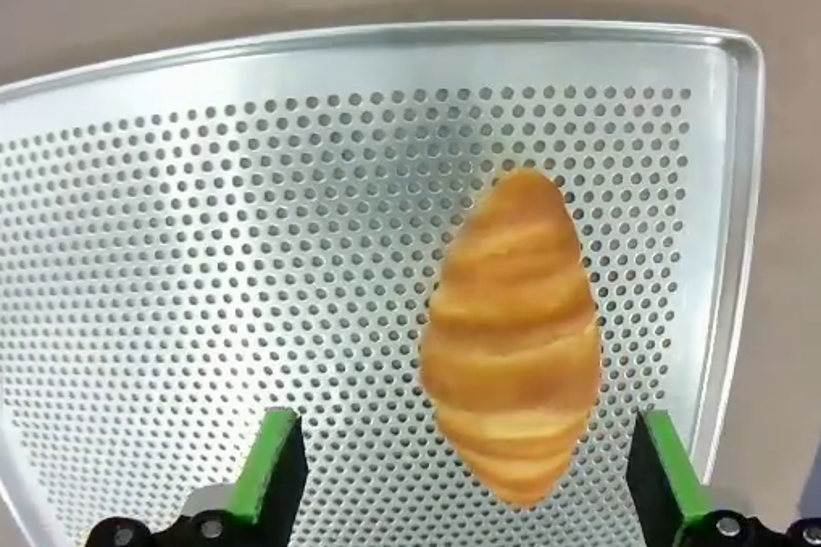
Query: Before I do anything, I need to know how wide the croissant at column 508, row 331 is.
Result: 66 millimeters
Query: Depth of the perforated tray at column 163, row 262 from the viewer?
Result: 226 millimeters
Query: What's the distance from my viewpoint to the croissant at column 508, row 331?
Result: 202 millimeters
